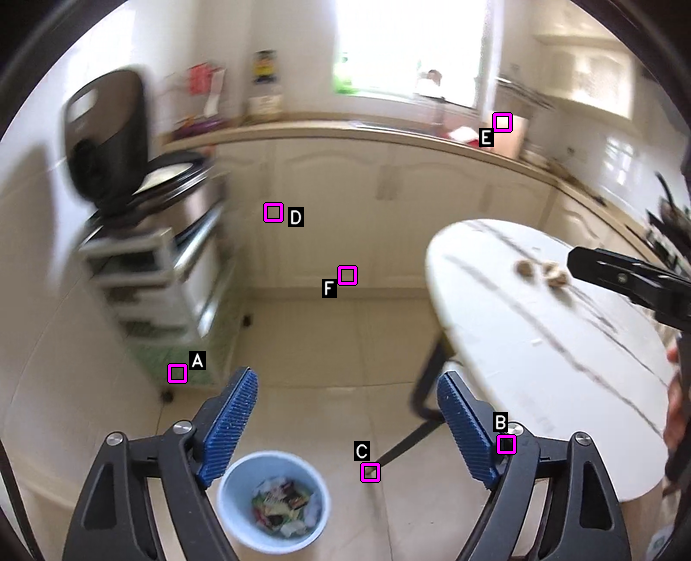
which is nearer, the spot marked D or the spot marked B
the spot marked B
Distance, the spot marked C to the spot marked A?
758 millimetres
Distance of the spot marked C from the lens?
749 millimetres
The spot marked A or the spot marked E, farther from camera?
the spot marked E
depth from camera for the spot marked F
1358 millimetres
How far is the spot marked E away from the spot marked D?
1302 millimetres
